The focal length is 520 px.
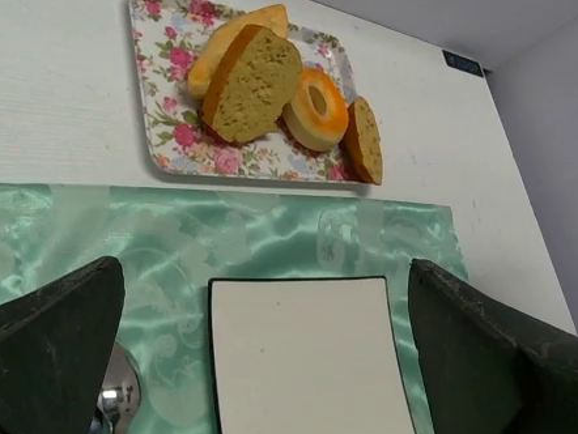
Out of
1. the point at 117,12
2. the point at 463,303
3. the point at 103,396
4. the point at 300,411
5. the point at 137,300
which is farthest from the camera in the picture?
the point at 117,12

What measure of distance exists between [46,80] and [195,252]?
198mm

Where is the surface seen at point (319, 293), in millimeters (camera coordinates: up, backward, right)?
(-75, -510, 30)

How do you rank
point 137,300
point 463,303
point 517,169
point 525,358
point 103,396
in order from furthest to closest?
point 517,169
point 137,300
point 103,396
point 463,303
point 525,358

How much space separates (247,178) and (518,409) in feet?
1.467

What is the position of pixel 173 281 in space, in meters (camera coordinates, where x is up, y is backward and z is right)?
(-0.055, -0.436, -0.098)

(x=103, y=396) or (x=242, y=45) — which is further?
(x=242, y=45)

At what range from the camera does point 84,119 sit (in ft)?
1.463

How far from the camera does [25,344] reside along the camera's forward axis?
0.307 feet

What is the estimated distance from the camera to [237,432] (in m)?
0.411

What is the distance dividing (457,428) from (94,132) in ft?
1.364

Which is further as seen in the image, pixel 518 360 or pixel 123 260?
pixel 123 260

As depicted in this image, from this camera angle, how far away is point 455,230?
703 millimetres

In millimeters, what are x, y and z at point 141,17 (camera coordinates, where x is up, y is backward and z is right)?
(204, -519, -150)

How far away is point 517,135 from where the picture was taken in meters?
0.948

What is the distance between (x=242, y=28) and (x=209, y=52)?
0.158 ft

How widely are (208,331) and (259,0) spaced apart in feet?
1.389

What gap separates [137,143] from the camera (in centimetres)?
46.9

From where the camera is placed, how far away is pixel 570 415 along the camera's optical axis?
64 mm

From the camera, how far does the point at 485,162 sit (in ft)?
2.681

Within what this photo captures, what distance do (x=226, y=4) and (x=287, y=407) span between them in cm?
45.1

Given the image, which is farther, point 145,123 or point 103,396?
point 145,123

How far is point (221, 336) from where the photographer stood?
43.2 centimetres
